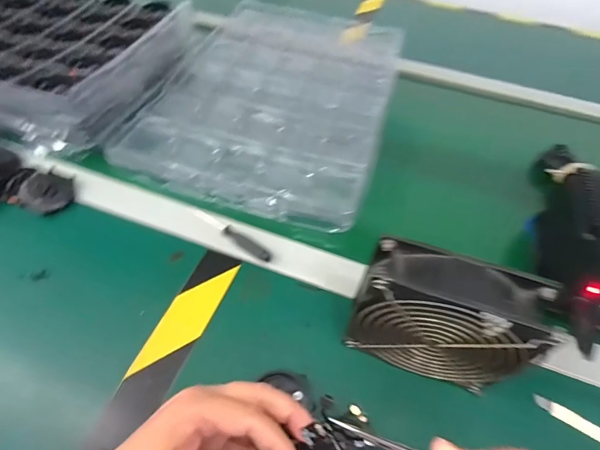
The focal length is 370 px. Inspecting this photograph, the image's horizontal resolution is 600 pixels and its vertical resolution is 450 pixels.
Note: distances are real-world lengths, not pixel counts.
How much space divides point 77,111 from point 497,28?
855 millimetres

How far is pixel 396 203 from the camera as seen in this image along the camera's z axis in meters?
0.68

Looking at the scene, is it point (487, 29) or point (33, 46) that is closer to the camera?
point (33, 46)

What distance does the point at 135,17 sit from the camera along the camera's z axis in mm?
559

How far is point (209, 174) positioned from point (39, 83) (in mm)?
241

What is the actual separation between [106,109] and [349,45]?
0.41 m

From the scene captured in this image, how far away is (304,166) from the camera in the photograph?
44.8 cm

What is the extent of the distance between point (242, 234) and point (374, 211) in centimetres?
36.8

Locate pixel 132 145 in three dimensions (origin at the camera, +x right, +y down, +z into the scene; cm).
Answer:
(-21.8, -10.4, 47.2)

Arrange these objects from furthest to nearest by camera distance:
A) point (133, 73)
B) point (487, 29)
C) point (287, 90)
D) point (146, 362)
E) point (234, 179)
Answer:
point (487, 29)
point (287, 90)
point (133, 73)
point (234, 179)
point (146, 362)

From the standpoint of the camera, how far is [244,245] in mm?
375

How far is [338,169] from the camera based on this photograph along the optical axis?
443 mm

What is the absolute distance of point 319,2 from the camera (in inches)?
36.48

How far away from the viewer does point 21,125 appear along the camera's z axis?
0.43m

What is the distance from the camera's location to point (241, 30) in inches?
24.71

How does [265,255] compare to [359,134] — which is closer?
[265,255]

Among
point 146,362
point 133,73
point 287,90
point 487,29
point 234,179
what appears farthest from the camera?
point 487,29

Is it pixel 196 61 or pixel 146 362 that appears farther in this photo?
pixel 196 61

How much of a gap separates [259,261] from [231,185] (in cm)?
10.9

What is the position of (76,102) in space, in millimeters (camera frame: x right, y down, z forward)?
(-254, -139, 411)

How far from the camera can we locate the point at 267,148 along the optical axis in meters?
0.47

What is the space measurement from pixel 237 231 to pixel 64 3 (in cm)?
54.5

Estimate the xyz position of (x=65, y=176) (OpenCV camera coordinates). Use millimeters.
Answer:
(-269, -56, 413)
